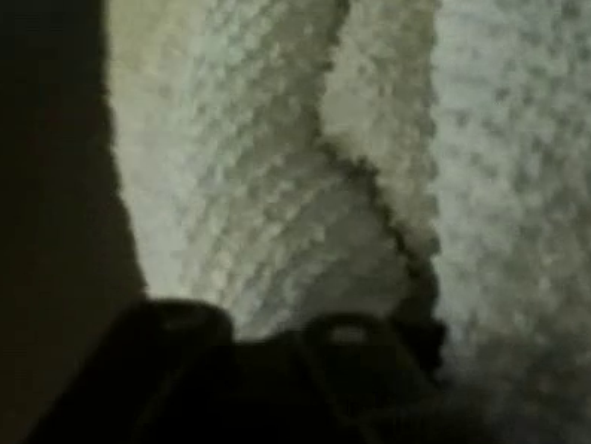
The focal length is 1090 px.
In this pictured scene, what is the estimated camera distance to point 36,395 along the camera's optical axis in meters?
0.552

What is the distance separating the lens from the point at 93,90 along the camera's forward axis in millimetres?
389

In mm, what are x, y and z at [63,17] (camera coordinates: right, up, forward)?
(-79, 70, 372)

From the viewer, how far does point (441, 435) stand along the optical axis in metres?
0.101

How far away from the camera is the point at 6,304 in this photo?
0.508 m

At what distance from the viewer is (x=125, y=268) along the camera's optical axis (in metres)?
0.451

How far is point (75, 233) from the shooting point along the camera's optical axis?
1.479 ft

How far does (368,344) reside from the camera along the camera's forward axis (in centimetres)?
12.6

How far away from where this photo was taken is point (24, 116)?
1.361ft

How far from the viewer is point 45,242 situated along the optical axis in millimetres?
463
